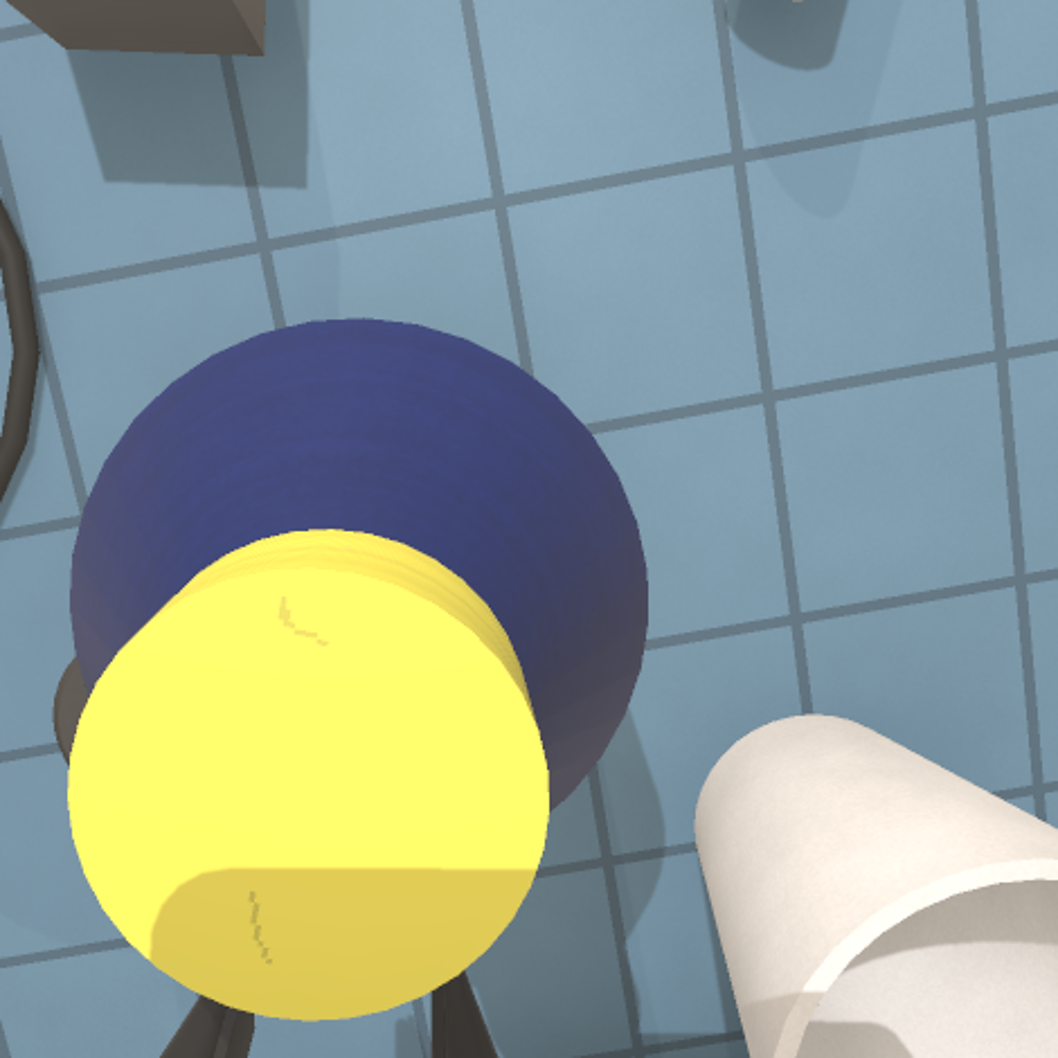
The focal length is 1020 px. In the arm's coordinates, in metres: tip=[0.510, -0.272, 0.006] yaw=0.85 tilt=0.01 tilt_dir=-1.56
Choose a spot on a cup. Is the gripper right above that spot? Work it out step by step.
Cup: at (890, 847)
Where the gripper would land: (376, 743)
Error right in the picture ≈ 0.079 m
Error up in the picture ≈ 0.011 m, ignoring height (the point only appears below the landing spot because of the viewpoint)
Picture right, in the arm's axes = (cos(yaw), sin(yaw)) = (cos(0.85), sin(0.85)) = (0.660, 0.751)
Picture up, in the arm's axes = (-sin(yaw), cos(yaw)) = (-0.751, 0.660)
Move = error right · picture right + error up · picture up = 0.079 · (0.660, 0.751) + 0.011 · (-0.751, 0.660) = (0.044, 0.067) m
Target = tip + move = (0.510, -0.272) + (0.044, 0.067) = (0.554, -0.205) m
Distance to move = √(0.044² + 0.067²) = 0.080 m
Lined up (within 0.02 m)? 0.080 ≥ 0.02, so no
